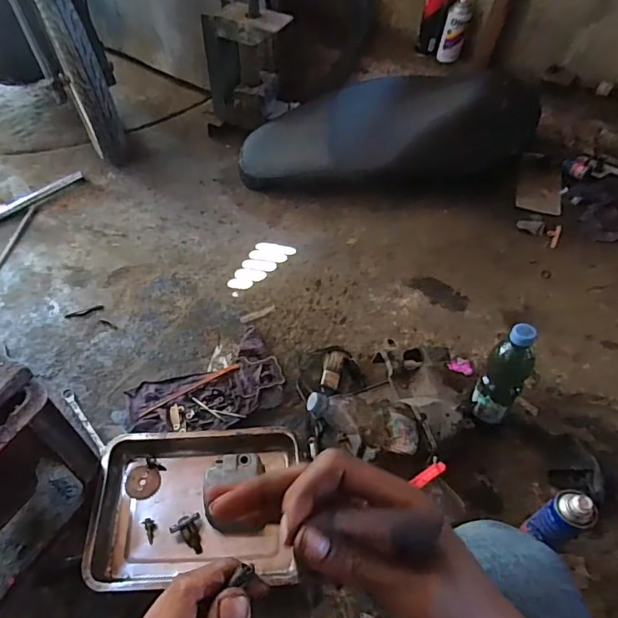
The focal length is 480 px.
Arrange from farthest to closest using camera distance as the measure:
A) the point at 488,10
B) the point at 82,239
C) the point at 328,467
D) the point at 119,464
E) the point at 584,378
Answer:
the point at 488,10 → the point at 82,239 → the point at 584,378 → the point at 119,464 → the point at 328,467

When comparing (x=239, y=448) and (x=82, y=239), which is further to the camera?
(x=82, y=239)

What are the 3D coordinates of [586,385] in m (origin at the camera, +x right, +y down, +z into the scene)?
(0.518, 0.152, 0.964)

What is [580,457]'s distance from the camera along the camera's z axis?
0.827m

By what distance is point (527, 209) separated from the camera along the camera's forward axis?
1.307m

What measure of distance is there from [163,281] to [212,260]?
0.139 m

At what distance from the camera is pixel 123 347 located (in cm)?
104.8

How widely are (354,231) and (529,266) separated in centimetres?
41.0

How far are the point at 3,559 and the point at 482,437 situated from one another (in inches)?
33.97

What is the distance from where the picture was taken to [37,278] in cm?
117.8

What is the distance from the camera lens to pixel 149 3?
1.726 metres

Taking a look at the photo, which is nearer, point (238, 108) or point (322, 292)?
point (322, 292)

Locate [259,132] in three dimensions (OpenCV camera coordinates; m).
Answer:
(-0.150, -0.492, 1.423)

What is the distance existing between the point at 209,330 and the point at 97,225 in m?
0.537

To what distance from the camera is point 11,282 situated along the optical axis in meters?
1.169

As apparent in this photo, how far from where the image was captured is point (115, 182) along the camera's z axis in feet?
4.751

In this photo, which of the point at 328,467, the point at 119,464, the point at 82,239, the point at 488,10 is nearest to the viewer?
the point at 328,467

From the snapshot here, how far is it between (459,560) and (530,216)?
1.193 meters

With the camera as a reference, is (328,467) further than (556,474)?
No

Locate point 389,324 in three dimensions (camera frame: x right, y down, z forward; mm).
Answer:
(168, 39, 1065)

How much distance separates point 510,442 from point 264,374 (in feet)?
1.526

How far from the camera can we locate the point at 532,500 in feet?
2.639

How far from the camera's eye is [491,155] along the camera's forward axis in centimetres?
129.0
